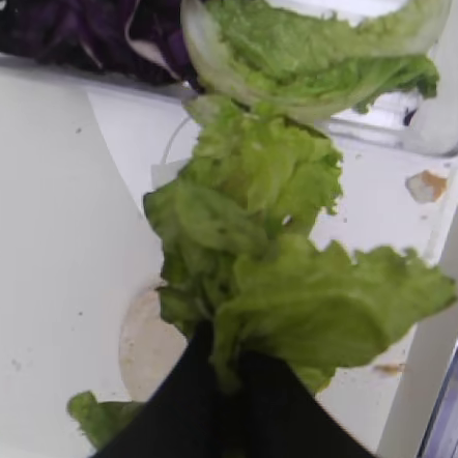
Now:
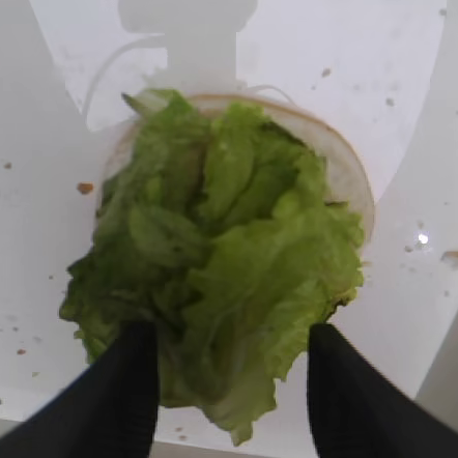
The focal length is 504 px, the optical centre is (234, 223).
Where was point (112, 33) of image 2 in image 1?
[145, 237]
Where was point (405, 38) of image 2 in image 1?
[325, 233]
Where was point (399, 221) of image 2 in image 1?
hidden
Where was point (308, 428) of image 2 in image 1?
on the gripper
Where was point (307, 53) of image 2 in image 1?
hidden
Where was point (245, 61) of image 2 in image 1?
hidden
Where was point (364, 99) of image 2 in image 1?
hidden
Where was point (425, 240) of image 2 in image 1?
hidden
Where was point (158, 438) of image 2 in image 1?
on the gripper
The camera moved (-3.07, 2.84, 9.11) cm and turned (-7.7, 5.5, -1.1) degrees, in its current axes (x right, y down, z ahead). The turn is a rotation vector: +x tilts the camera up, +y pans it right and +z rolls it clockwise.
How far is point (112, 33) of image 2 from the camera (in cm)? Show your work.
Match in image 1: (145, 237)
Lens distortion: small
With the camera's turn undone = (145, 237) rotated by (7.7, -5.5, 1.1) degrees = (94, 166)
Shift in y = 166 - 33 = 133 px
Pixels from centre = 166 - 223 = -57 px
Depth = (focal length * move down - pixels from centre * move ahead) / shift = (504 * 2.84 - (-57) * 9.11) / 133 = (1431.36 - (-519.27)) / 133 = 1950.63 / 133 = 14.7 cm
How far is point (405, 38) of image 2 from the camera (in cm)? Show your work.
Match in image 1: (325, 233)
Lens distortion: small
With the camera's turn undone = (325, 233) rotated by (7.7, -5.5, 1.1) degrees = (277, 167)
Shift in y = 167 - 38 = 129 px
Pixels from centre = 167 - 223 = -56 px
Depth = (focal length * move down - pixels from centre * move ahead) / shift = (504 * 2.84 - (-56) * 9.11) / 129 = (1431.36 - (-510.16)) / 129 = 1941.52 / 129 = 15.1 cm
